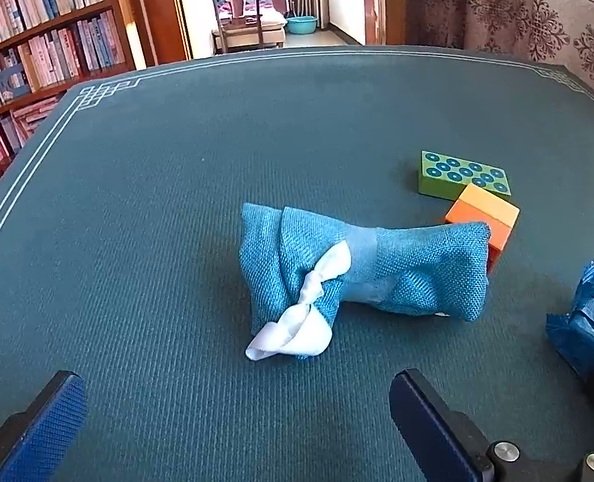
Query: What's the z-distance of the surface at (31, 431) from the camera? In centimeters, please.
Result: It's 6.3 centimeters away.
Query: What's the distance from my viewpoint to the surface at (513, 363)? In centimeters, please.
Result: The depth is 14.2 centimeters.
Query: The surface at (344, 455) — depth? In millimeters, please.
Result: 119 millimeters, roughly.
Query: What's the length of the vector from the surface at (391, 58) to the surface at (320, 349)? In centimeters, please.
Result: Close to 39.2 centimeters.
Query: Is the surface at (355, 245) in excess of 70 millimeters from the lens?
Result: Yes
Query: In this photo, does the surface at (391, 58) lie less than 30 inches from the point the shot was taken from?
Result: Yes
